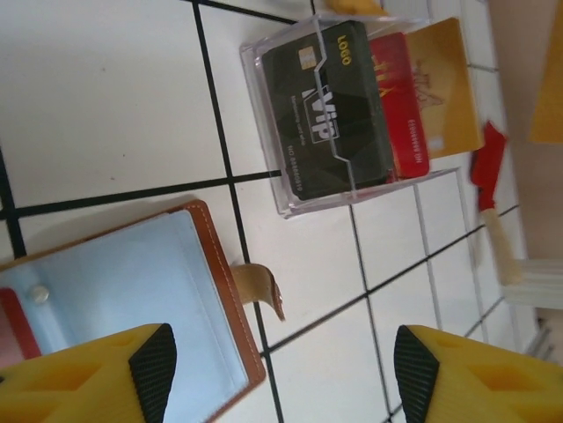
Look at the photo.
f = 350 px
Q: Say whether the arm needs to shift left or right to align with the red credit card at pixel <391, 62>.
[A] right [B] left
A: A
Q: Teleop check — nudging the hand 14 in forward, would it still be short of the red credit card at pixel <391, 62>?
[A] No [B] Yes
A: A
